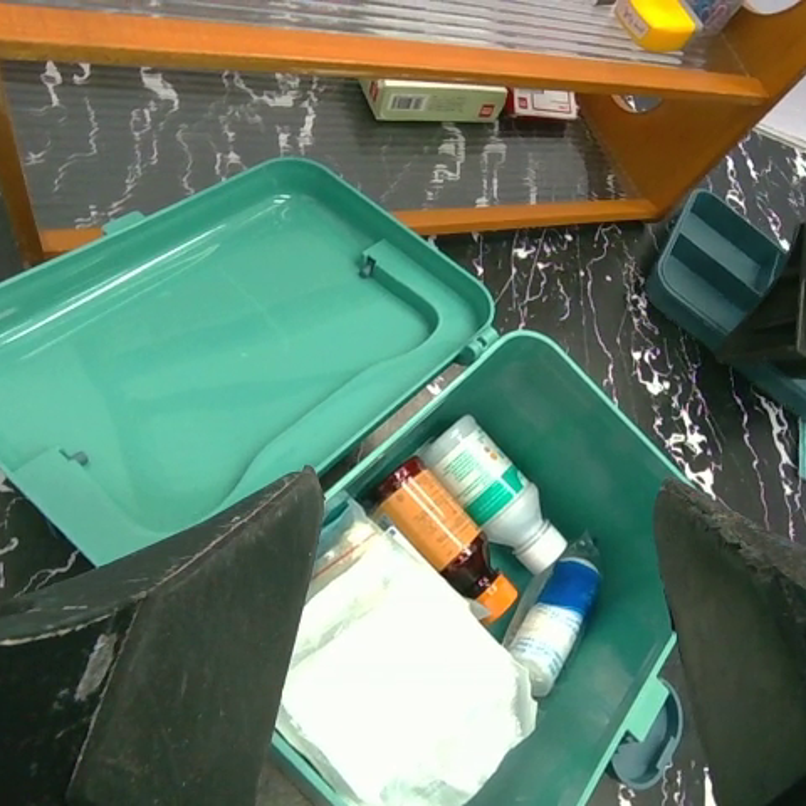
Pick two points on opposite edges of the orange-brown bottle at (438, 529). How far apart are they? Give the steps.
True span ~ 9.8 cm
Edges: (389, 475), (509, 607)
Span in pixels = sqrt((509 - 389)**2 + (607 - 475)**2) = 178 px
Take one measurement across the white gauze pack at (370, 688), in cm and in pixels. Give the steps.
True span ~ 9.0 cm
Edges: (305, 756), (460, 596)
Span in pixels = sqrt((460 - 305)**2 + (756 - 596)**2) = 223 px
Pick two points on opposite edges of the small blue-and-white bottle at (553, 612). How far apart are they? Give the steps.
True span ~ 2.9 cm
Edges: (534, 602), (581, 627)
Span in pixels = sqrt((581 - 534)**2 + (627 - 602)**2) = 53 px
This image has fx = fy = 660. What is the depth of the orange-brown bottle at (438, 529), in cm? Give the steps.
Distance = focal length * true span / span in pixels = 660 * 9.8 / 178 = 36.3 cm
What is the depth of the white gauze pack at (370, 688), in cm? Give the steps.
Distance = focal length * true span / span in pixels = 660 * 9.0 / 223 = 26.6 cm
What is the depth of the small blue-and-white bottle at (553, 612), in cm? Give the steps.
Distance = focal length * true span / span in pixels = 660 * 2.9 / 53 = 36.1 cm
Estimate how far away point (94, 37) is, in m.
0.254
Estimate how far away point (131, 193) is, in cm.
40.4
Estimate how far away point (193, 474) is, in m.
0.267
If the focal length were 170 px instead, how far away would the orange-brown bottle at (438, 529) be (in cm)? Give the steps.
Distance = focal length * true span / span in pixels = 170 * 9.8 / 178 = 9.4 cm
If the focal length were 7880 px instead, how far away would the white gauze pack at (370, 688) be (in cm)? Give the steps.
Distance = focal length * true span / span in pixels = 7880 * 9.0 / 223 = 318.0 cm
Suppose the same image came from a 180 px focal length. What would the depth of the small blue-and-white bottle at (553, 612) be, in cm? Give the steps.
Distance = focal length * true span / span in pixels = 180 * 2.9 / 53 = 9.8 cm
